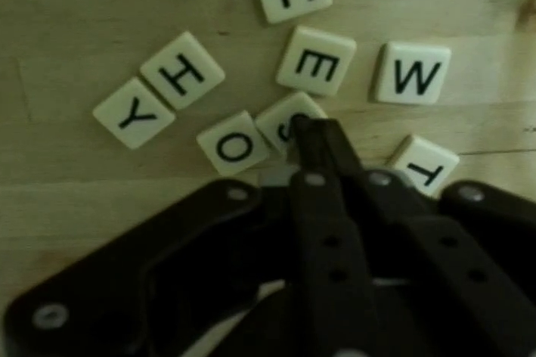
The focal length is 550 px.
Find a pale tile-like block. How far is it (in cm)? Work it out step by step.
Position in the image: (131, 111)
Opposite edges: (113, 94), (153, 135)
Size in pixels = sqrt((153 - 113)**2 + (135 - 94)**2) = 57 px
True size ~ 1.8 cm
Distance = focal length * true size / size in pixels = 550 * 1.8 / 57 = 17.4 cm
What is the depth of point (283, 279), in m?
0.127
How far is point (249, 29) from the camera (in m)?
0.162
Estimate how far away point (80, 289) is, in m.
0.091
